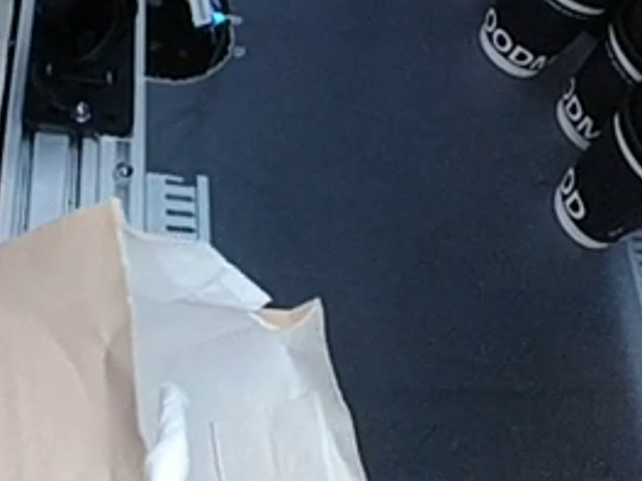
camera-to-spot at [548, 112] distance - 69.3cm.
the spot at [475, 161] observed depth - 63.5cm.
d(the spot at [475, 161], the spot at [169, 25]) - 24.6cm.
distance from the spot at [436, 239] to the spot at [266, 246] - 12.5cm.
3D distance between the spot at [378, 319] and the spot at [348, 273] - 3.5cm.
